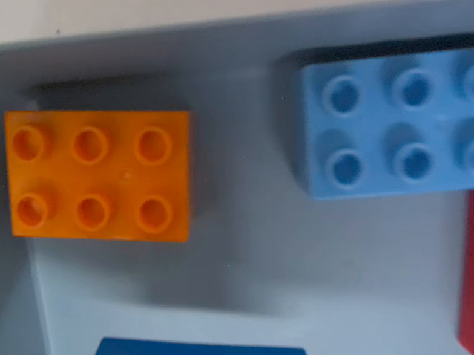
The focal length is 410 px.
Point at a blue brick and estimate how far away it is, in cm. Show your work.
Location: (447, 120)
Opposite edges: (436, 52), (447, 190)
Size in the image = sqrt((447 - 436)^2 + (190 - 52)^2) = 138 px
Physical size ≈ 3.2 cm
Distance from the camera = focal length * physical size / size in the image = 410 * 3.2 / 138 = 9.5 cm
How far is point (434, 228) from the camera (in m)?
0.125
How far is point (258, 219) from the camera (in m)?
0.127
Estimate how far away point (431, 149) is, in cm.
9.7
